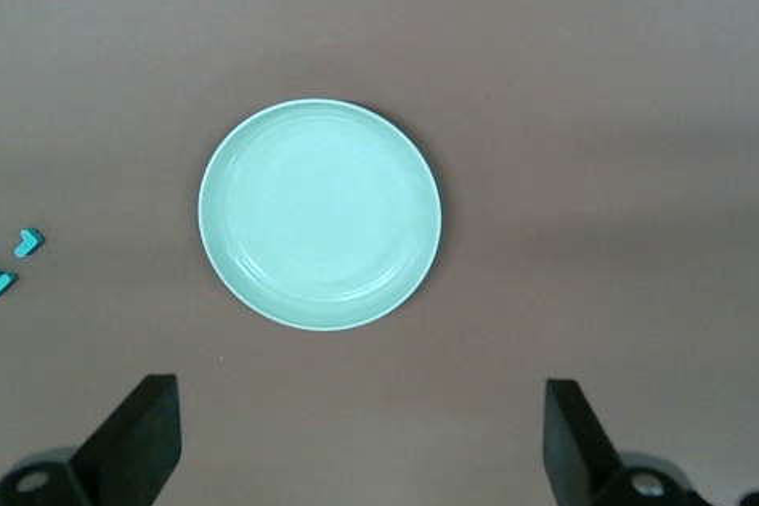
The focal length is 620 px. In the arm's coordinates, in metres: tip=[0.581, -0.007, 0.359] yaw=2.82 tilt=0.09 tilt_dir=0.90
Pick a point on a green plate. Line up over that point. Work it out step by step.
Green plate: at (318, 212)
Where the gripper would land: (404, 153)
Gap right in the image: about -0.074 m
Gap up in the image: about -0.054 m
Image right, in the arm's axes = (cos(yaw), sin(yaw)) = (cos(2.82), sin(2.82)) = (-0.949, 0.316)
Image up, in the arm's axes = (-sin(yaw), cos(yaw)) = (-0.316, -0.949)
Move = gap right * image right + gap up * image up = -0.074 * (-0.949, 0.316) + (-0.054) * (-0.316, -0.949) = (0.087, 0.028) m
New position = tip + move = (0.581, -0.007) + (0.087, 0.028) = (0.668, 0.021) m
Distance to move = sqrt(0.087^2 + 0.028^2) = 0.091 m
Lined up to begin with (within 0.02 m)? 0.091 >= 0.02, so no
